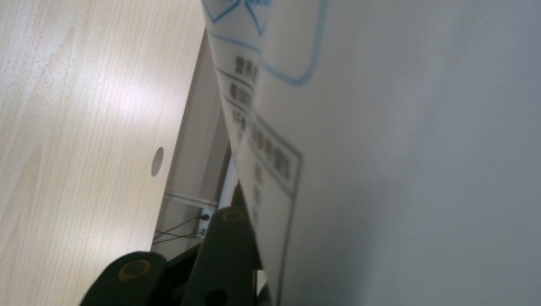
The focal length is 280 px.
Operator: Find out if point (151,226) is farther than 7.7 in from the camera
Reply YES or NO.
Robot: YES.
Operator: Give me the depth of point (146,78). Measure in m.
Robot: 0.319 m.
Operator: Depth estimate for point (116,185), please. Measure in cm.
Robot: 30.8 cm.
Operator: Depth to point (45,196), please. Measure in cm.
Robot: 19.7 cm.
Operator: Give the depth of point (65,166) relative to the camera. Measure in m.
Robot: 0.212 m.
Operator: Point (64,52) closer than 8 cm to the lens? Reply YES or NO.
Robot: NO.
